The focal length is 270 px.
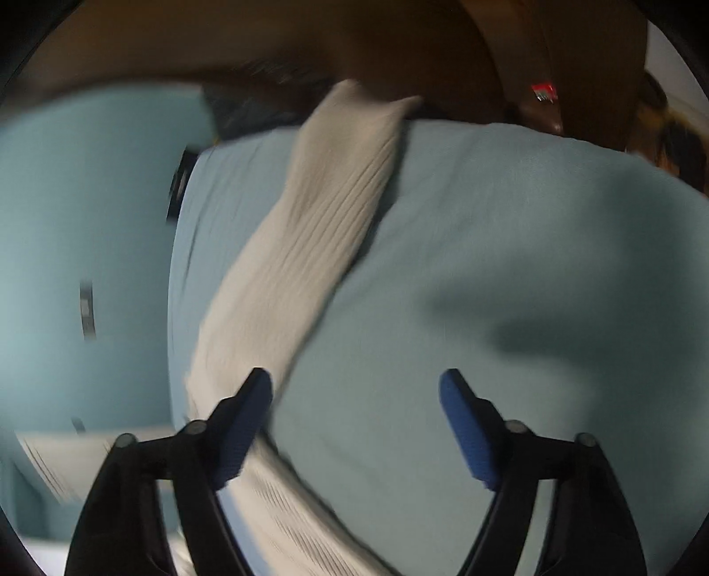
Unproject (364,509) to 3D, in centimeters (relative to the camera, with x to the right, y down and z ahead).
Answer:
(1.0, 17.7, 17.8)

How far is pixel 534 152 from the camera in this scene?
0.101m

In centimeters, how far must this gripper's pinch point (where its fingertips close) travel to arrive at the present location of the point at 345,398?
6.7

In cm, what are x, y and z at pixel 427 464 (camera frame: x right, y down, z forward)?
(4.7, 10.5, 14.4)

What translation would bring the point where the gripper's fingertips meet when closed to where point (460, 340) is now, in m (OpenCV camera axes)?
(0.055, -0.015, 0.004)

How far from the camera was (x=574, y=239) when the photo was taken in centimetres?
9.3

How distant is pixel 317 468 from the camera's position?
0.693 ft

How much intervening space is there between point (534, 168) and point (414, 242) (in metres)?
0.080

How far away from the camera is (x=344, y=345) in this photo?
185 millimetres

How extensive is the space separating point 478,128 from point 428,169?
0.133 feet

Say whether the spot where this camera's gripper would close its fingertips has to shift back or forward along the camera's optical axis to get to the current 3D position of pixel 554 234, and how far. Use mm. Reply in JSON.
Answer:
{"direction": "back", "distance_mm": 29}

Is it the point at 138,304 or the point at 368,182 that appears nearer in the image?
the point at 368,182

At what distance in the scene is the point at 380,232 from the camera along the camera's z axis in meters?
0.163

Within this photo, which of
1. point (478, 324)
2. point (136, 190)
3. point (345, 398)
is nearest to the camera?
point (478, 324)

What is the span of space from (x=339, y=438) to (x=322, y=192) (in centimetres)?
18.2

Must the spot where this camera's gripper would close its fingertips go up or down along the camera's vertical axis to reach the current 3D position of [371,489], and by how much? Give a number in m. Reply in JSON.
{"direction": "down", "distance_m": 0.111}

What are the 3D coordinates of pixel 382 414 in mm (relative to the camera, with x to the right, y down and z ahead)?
(19, 76, 165)

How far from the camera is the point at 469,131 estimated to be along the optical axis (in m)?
0.122

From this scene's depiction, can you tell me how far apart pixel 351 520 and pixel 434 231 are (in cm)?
25.0

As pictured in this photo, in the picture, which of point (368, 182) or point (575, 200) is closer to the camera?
point (575, 200)

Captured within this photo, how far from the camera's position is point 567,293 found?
0.097 m

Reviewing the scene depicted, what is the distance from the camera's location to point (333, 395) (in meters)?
0.193

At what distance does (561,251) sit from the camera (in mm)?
98

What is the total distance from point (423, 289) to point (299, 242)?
0.093m

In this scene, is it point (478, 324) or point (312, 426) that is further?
point (312, 426)

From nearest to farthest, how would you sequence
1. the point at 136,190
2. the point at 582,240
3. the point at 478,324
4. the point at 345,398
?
the point at 582,240
the point at 478,324
the point at 345,398
the point at 136,190

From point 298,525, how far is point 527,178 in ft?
1.169
